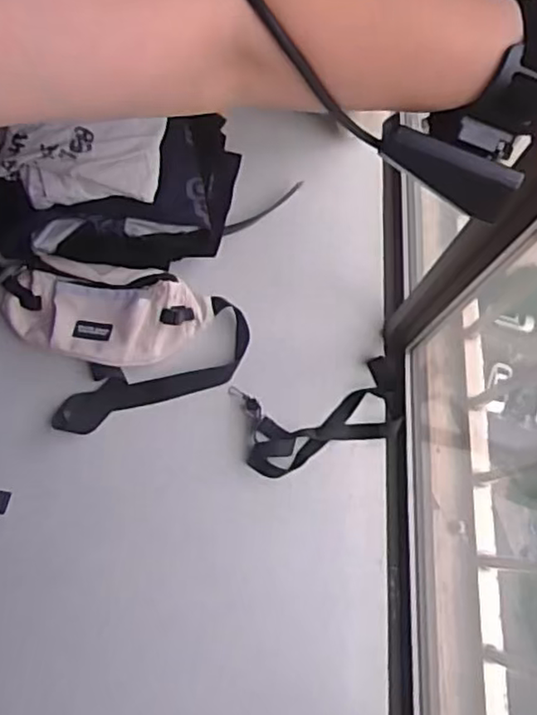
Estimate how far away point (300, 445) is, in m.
0.95
